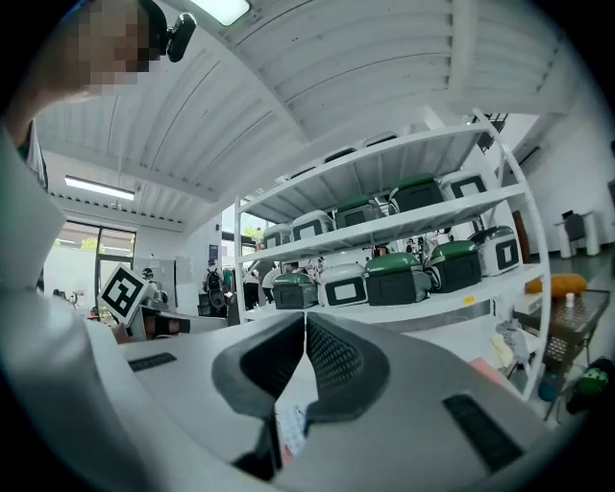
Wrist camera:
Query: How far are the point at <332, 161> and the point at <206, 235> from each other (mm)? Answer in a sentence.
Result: The real-world distance between the point at <332, 161> and the point at <206, 235> is approximately 4383 millimetres.
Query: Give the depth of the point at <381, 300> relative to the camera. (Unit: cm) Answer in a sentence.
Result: The distance from the camera to the point at <381, 300> is 68.0 centimetres.
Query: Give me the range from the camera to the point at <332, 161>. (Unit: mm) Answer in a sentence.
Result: Along the camera's viewing axis, the point at <332, 161> is 793 millimetres out.
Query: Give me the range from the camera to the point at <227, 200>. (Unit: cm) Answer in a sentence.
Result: The point at <227, 200> is at a depth of 227.5 centimetres.
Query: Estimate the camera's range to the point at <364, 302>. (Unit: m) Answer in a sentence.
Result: The point at <364, 302> has a depth from the camera of 0.791 metres.
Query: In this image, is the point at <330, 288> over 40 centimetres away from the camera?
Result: yes
